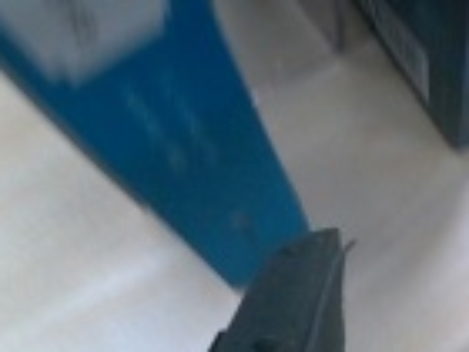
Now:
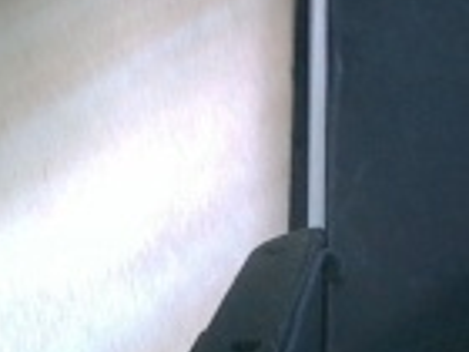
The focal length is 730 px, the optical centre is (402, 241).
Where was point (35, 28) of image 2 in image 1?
[428, 292]
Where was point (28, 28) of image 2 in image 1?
[424, 292]
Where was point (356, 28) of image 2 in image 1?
out of view
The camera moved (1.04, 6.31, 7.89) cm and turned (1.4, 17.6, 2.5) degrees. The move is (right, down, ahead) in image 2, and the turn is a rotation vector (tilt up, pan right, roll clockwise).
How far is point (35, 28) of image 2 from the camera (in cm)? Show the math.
In image 1: (428, 292)
Lens distortion: small
Corrected for the turn = (428, 292) rotated by (-1.4, -17.6, -2.5) degrees = (201, 316)
Parallax in y = 316 − 28 = 288 px
Pixels from centre = 316 − 241 = 75 px
Depth = (focal length × move down − pixels from centre × move ahead) / parallax = (730 × 6.31 − 75 × 7.89) / 288 = (4606.3 − 591.75) / 288 = 4014.55 / 288 = 13.9 cm
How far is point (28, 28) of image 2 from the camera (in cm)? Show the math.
In image 1: (424, 292)
Lens distortion: small
Corrected for the turn = (424, 292) rotated by (-1.4, -17.6, -2.5) degrees = (197, 316)
Parallax in y = 316 − 28 = 288 px
Pixels from centre = 316 − 241 = 75 px
Depth = (focal length × move down − pixels from centre × move ahead) / parallax = (730 × 6.31 − 75 × 7.89) / 288 = (4606.3 − 591.75) / 288 = 4014.55 / 288 = 13.9 cm
